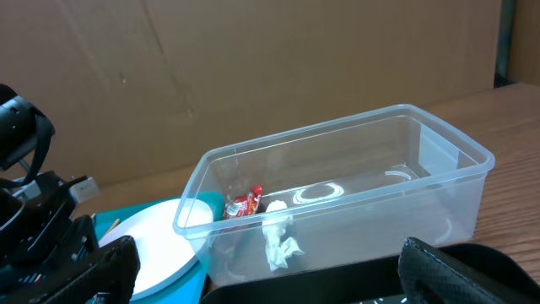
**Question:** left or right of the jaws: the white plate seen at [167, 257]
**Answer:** With respect to the fingers, the white plate seen at [167, 257] is located on the left.

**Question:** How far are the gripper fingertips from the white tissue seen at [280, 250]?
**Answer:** Distance from the fingertips to the white tissue seen at [280, 250]: 0.207 metres.

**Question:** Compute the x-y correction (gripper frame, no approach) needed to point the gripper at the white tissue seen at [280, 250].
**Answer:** The in-plane displacement from the gripper axis to the white tissue seen at [280, 250] amounts to 0.013 metres to the right and 0.144 metres down.

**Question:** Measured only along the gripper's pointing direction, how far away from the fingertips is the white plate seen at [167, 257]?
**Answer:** The white plate seen at [167, 257] lies ahead of the gripper tips, along the gripper axis, by 0.203 metres.

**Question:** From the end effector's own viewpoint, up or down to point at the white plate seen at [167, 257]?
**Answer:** For the jaws to point directly at the white plate seen at [167, 257], the camera frame direction is down.

